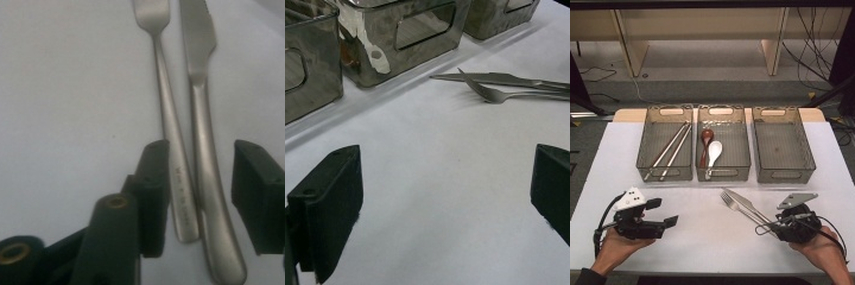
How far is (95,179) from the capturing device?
146 mm

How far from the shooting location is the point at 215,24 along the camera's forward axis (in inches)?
6.63

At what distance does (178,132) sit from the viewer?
0.487ft

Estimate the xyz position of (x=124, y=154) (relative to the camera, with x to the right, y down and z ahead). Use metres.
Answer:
(-0.010, 0.007, 0.148)

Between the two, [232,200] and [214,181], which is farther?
[214,181]

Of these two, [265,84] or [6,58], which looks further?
[6,58]

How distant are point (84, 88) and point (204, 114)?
75mm

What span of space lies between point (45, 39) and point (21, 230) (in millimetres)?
119

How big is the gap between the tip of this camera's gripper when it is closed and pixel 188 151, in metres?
0.035

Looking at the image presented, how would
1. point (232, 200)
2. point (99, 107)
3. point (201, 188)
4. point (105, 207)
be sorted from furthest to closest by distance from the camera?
point (99, 107)
point (201, 188)
point (232, 200)
point (105, 207)

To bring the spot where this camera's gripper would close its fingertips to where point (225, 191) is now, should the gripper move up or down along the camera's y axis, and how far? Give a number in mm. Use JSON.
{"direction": "down", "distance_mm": 20}

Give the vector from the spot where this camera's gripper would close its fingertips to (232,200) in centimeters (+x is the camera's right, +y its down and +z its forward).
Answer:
(1.1, 1.6, -1.3)

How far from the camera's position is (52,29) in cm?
18.2

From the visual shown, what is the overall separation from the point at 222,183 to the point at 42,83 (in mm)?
124

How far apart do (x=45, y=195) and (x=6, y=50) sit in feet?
0.330

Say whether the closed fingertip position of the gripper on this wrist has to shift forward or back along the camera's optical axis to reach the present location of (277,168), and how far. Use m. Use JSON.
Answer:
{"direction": "back", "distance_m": 0.036}

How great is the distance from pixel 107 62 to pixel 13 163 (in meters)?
0.081

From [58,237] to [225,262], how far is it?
85mm

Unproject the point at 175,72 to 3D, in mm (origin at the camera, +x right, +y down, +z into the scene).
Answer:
(21, -44, 161)

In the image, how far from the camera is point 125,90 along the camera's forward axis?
16.1 centimetres

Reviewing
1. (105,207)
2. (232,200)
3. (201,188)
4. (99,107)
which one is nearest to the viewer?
(105,207)

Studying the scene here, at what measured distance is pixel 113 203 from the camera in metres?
0.072

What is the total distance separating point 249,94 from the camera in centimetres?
15.0

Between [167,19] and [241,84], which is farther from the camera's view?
[167,19]

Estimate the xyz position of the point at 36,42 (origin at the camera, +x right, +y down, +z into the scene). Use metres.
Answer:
(-0.069, -0.066, 0.180)

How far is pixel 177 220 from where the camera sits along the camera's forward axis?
0.439ft

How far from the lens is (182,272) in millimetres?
126
